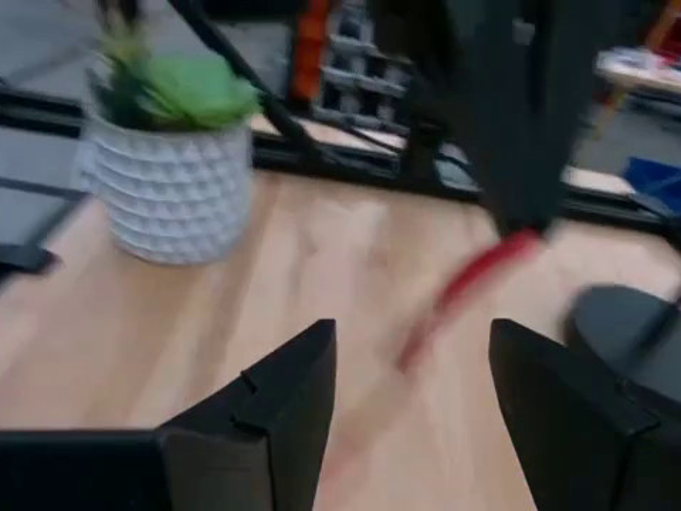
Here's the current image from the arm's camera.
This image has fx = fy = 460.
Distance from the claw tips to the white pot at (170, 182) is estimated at 31.5 cm.
